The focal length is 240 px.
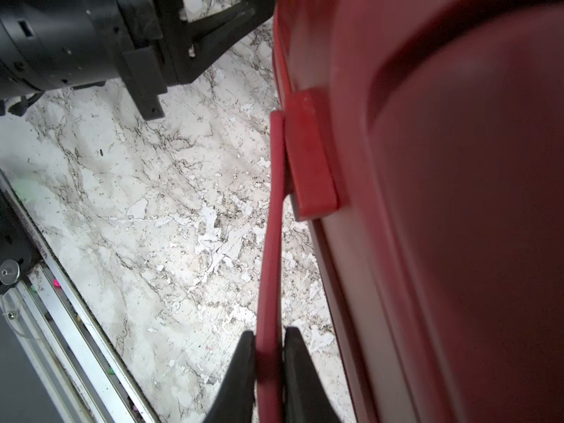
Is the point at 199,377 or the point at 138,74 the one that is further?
the point at 199,377

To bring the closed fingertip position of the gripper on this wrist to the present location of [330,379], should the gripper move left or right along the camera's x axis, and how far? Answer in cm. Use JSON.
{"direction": "right", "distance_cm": 5.6}

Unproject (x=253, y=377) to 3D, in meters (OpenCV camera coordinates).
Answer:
(-0.008, 0.041, 0.063)

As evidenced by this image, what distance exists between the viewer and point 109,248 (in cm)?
27.2

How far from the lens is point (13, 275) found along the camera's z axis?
0.26m

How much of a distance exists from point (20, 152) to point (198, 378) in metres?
0.36

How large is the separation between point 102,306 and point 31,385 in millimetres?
122

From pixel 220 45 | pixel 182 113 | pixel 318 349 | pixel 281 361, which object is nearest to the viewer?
pixel 281 361

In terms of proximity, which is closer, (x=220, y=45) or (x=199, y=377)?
(x=220, y=45)

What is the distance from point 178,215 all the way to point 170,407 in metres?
0.20

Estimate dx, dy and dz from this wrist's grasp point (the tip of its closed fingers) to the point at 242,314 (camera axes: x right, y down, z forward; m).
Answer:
(-0.036, 0.056, 0.163)

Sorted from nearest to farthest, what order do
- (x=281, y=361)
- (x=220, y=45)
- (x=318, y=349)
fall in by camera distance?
(x=281, y=361) < (x=220, y=45) < (x=318, y=349)

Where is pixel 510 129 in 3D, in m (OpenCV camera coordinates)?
(0.041, -0.014, 0.047)

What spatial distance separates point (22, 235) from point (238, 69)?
333 millimetres

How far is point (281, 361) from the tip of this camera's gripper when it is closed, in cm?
2.6

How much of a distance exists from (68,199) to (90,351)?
0.18m

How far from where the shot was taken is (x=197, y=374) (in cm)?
25.2

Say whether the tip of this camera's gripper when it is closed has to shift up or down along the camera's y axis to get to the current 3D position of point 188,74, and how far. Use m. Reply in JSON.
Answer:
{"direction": "up", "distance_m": 0.131}

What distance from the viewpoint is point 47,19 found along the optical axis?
4.05 inches

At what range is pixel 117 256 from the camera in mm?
271

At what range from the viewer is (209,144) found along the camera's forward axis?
0.28 metres

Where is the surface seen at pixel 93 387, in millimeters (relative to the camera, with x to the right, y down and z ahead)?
(-217, 189, 254)

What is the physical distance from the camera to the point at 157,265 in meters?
0.27

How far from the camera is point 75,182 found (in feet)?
0.93

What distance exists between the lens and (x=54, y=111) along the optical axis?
295mm

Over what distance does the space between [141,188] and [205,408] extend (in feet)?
0.80

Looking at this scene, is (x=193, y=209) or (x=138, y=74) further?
(x=193, y=209)
